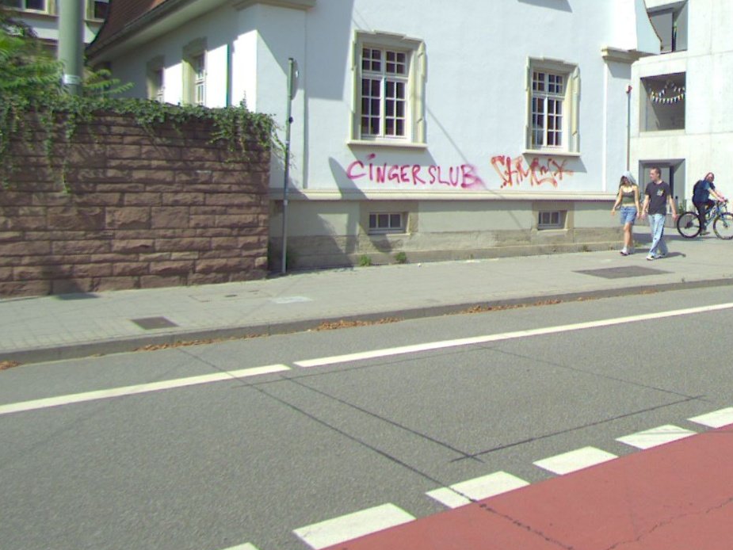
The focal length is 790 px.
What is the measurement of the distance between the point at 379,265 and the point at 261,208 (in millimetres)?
2305

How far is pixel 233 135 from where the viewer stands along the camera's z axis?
11410 millimetres

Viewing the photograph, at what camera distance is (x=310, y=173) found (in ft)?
43.4

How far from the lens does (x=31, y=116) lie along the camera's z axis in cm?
1038

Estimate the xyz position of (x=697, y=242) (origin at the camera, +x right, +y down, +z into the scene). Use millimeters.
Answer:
(7688, -661, 17389)

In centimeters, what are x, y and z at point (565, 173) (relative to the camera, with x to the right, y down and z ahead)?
(414, -203, 1592)

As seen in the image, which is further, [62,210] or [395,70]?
[395,70]

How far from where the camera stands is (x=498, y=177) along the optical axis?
49.5ft

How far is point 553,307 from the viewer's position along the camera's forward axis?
9.98 metres

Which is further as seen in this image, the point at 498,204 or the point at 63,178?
the point at 498,204

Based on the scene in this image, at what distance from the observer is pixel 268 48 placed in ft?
41.5

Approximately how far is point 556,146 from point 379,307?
7939 mm

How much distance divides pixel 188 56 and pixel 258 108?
13.5ft

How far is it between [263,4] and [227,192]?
3.09 meters

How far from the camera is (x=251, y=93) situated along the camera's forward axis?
12796 mm

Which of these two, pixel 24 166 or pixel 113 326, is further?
pixel 24 166

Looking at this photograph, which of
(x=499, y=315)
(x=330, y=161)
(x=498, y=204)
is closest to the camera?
(x=499, y=315)

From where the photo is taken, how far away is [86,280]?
10946 mm

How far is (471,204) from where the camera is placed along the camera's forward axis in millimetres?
14727

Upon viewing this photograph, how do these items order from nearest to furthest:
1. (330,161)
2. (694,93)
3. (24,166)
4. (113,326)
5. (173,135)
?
1. (113,326)
2. (24,166)
3. (173,135)
4. (330,161)
5. (694,93)

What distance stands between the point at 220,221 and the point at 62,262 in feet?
6.65

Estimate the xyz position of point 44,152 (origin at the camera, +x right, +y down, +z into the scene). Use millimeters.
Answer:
(-3909, -1496, 10515)

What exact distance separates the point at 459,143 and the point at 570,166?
2877mm
